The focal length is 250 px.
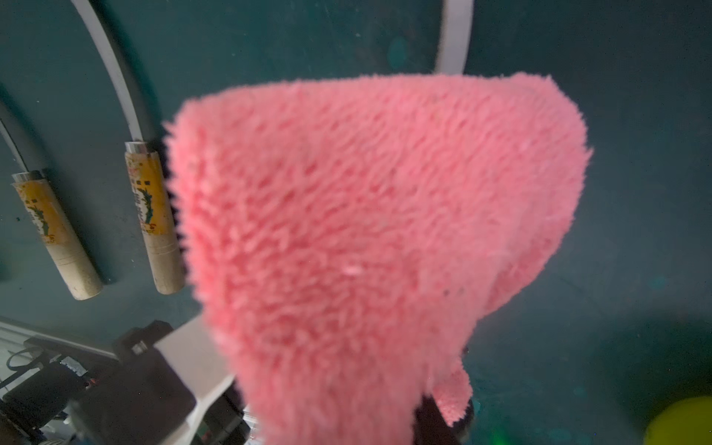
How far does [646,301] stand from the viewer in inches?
6.56

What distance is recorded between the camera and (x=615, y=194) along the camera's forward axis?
0.490 feet

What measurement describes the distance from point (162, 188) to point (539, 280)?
31.1 cm

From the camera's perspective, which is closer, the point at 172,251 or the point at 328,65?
the point at 328,65

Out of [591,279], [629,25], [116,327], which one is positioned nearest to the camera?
[629,25]

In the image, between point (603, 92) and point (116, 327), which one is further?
point (116, 327)

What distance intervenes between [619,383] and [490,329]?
0.332ft

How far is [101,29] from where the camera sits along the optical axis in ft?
0.600

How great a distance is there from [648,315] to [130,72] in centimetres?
41.6

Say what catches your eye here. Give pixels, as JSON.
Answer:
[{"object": "pink fuzzy rag", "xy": [365, 231]}]

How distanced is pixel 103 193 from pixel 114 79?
12.2 cm

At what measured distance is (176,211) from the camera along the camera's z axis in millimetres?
234

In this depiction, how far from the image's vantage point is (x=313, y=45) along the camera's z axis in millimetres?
159

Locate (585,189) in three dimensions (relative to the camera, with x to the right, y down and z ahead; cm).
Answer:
(13.5, -1.6, 15.2)

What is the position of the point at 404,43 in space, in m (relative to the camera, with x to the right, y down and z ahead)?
(0.025, -0.096, 0.147)

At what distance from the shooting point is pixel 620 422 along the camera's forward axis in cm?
20.5

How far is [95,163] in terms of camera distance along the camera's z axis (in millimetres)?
243

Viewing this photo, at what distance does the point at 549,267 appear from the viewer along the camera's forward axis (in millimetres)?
174
